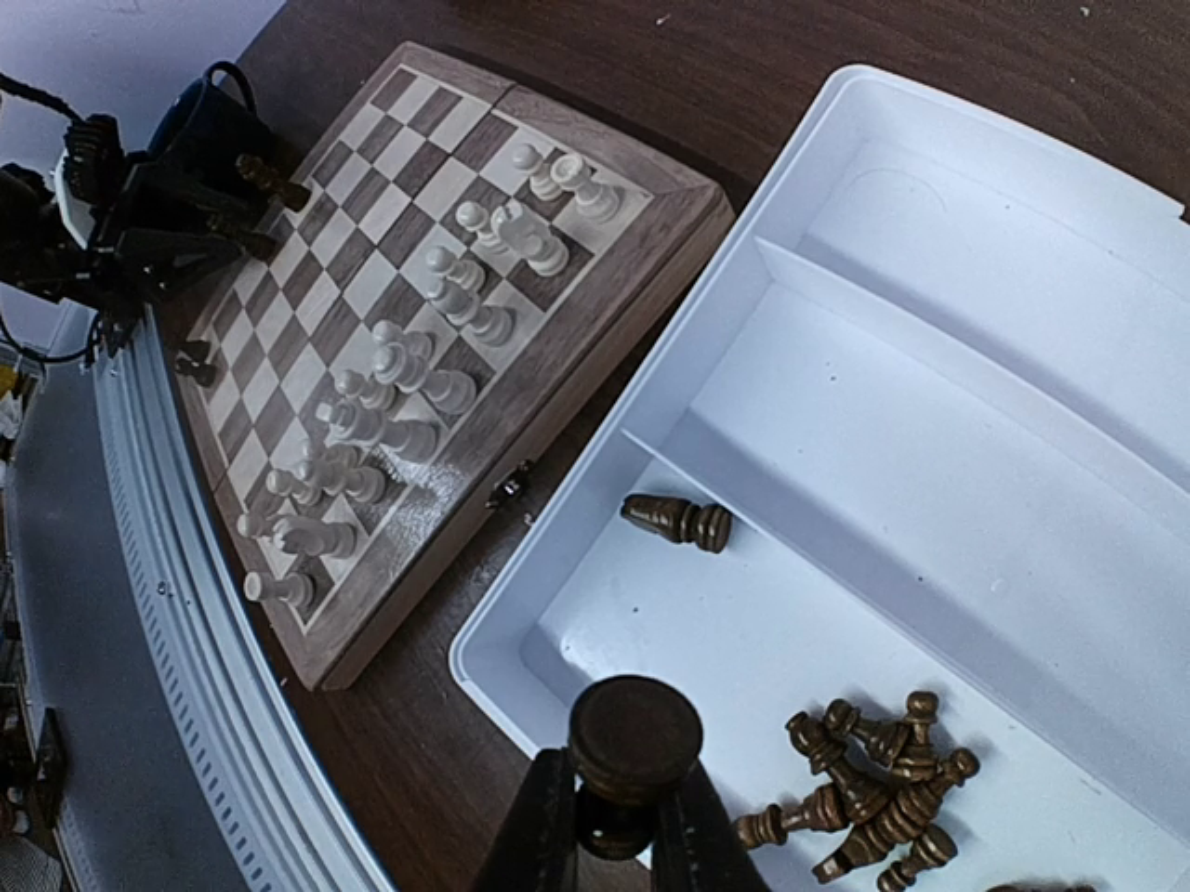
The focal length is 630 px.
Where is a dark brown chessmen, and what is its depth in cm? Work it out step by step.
Position in the image: (675, 519)
Edge pixels: (622, 505), (730, 533)
Size in pixels = sqrt((730 - 622)^2 + (533 - 505)^2) = 112 px
Real size ≈ 3.9 cm
Distance = focal length * real size / size in pixels = 630 * 3.9 / 112 = 21.9 cm
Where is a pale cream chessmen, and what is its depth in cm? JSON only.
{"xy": [597, 199], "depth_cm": 23.4}
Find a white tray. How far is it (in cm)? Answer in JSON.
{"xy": [923, 367], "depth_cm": 19.8}
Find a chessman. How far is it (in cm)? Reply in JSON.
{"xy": [889, 813], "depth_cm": 15.8}
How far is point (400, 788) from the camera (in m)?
0.255
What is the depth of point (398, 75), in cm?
34.5
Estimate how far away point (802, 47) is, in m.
0.251
